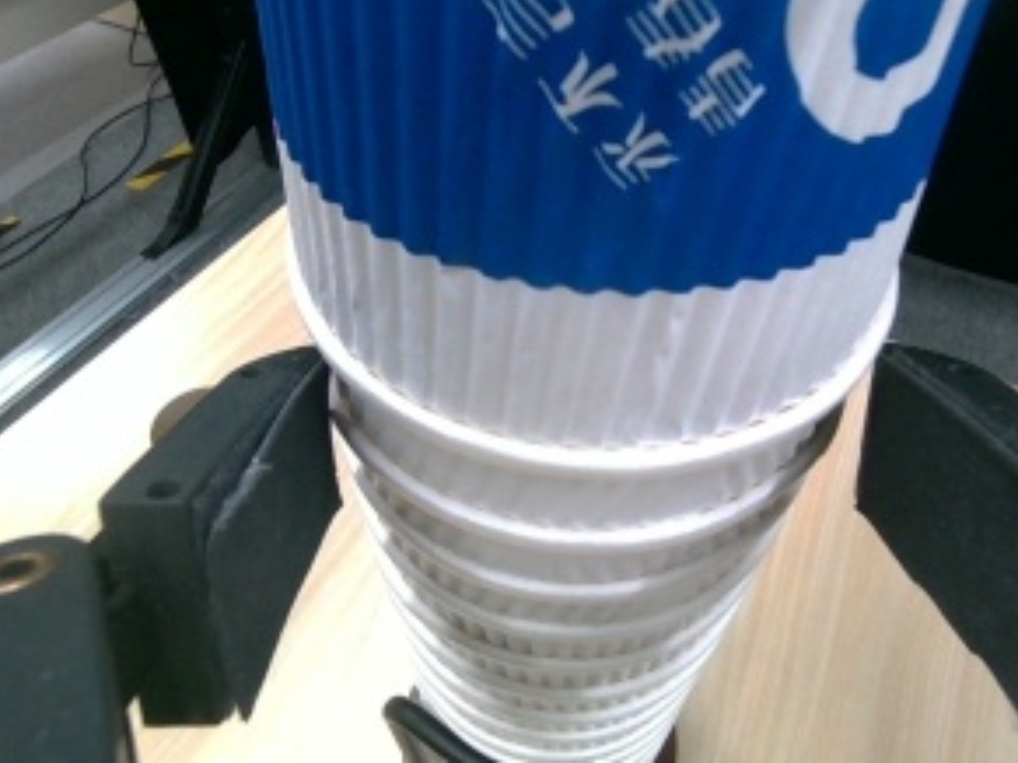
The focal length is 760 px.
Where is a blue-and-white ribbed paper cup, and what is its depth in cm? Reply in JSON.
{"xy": [610, 113], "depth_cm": 5.0}
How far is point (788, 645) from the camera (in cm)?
33.1
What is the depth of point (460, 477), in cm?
7.7
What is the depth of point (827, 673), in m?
0.323
